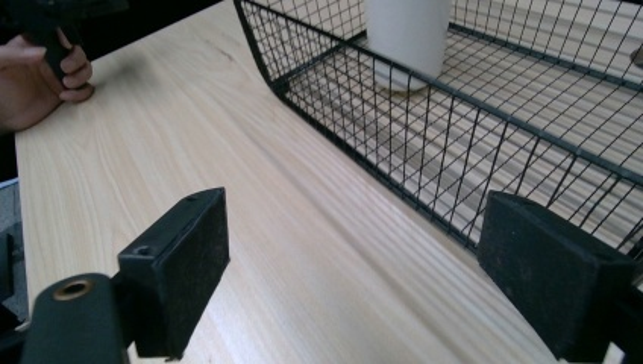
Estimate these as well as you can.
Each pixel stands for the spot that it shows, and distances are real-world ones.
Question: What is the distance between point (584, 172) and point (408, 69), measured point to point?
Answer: About 16.2 centimeters

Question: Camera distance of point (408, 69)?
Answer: About 15.8 centimeters

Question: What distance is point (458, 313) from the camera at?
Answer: About 18.4 centimeters

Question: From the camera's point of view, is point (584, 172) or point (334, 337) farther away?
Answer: Point (584, 172)

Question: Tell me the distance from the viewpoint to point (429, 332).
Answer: About 18.1 centimeters

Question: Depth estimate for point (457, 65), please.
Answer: About 32.2 centimeters

